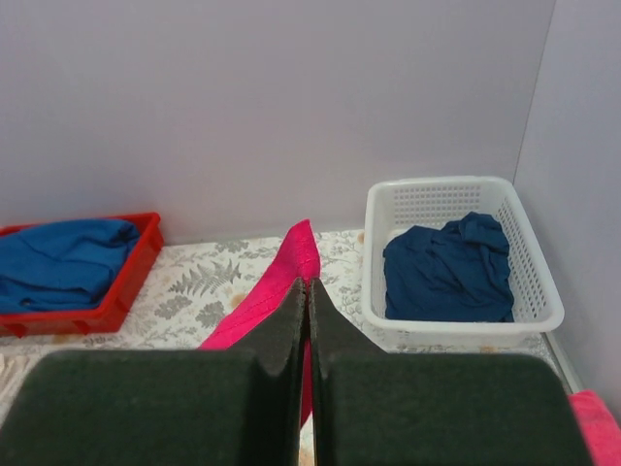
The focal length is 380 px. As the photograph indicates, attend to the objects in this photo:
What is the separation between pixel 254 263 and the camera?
80.3 cm

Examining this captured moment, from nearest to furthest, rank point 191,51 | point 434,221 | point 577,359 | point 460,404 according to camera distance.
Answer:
point 460,404
point 577,359
point 191,51
point 434,221

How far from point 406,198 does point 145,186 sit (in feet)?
1.829

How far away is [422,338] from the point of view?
23.03 inches

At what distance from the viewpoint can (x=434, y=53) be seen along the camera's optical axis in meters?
0.617

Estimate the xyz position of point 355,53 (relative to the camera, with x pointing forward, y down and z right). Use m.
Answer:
(0.625, -0.302, 0.074)

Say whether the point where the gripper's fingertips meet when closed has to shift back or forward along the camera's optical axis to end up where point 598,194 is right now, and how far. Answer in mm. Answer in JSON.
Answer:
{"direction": "forward", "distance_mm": 341}

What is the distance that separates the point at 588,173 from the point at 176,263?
76.6 cm

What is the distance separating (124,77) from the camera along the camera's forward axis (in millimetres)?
678

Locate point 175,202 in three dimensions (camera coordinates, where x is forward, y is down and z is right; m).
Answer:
(0.850, -0.078, -0.303)

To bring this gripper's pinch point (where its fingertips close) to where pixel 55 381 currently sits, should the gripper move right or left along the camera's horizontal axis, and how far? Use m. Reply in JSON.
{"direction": "left", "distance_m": 0.021}

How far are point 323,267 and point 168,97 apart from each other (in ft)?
1.422

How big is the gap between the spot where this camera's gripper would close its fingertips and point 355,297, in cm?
55.9

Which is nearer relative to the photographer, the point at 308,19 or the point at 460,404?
the point at 460,404

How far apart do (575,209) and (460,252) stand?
7.31 inches

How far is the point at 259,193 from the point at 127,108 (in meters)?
0.299

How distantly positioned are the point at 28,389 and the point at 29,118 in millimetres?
920

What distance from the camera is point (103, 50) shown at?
652 mm

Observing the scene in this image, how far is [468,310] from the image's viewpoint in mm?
618

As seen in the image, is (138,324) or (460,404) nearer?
(460,404)

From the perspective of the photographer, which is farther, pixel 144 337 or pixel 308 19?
pixel 144 337

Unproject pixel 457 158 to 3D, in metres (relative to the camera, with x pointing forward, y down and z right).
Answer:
(0.736, -0.152, 0.284)

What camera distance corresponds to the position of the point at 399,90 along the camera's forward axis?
66.0 cm

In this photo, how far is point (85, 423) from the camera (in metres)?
0.030

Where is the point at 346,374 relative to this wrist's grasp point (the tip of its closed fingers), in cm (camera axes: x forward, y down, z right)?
(-11.5, -0.7, 0.5)

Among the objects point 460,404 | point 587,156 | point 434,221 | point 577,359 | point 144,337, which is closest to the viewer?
point 460,404

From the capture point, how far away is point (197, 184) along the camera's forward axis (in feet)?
2.680
